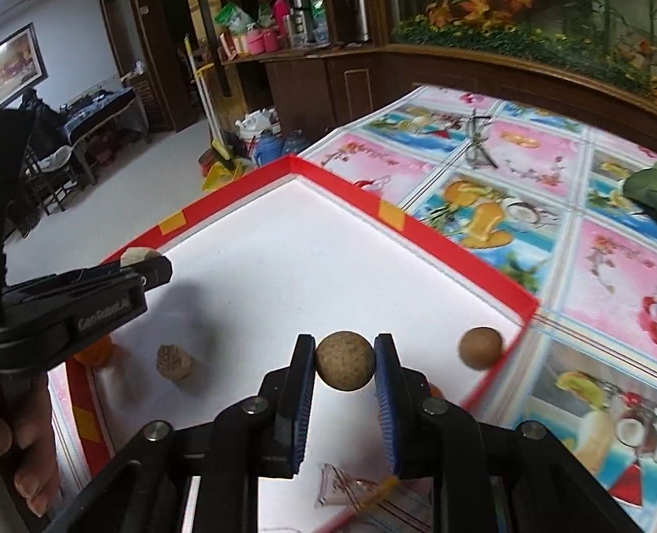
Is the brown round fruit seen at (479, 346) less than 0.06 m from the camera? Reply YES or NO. NO
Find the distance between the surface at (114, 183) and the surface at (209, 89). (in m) Estimated: 1.479 m.
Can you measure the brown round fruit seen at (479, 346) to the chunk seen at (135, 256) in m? Straight line: 0.219 m.
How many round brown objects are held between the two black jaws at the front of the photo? There is one round brown object between the jaws.
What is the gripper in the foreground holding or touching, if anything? It is holding a small, round, speckled brown object between its jaws.
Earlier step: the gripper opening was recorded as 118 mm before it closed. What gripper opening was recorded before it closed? 118 mm
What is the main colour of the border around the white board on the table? Red
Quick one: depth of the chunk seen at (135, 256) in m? The chunk seen at (135, 256) sits about 0.195 m away.
